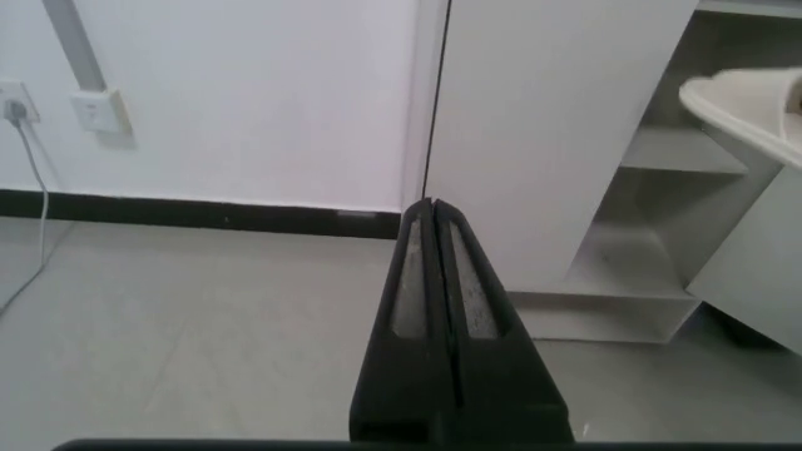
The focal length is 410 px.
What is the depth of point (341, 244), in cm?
69.7
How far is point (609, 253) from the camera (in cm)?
60.0
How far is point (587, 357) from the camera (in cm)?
60.1
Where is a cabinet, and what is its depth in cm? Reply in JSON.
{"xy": [550, 138], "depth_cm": 39.3}
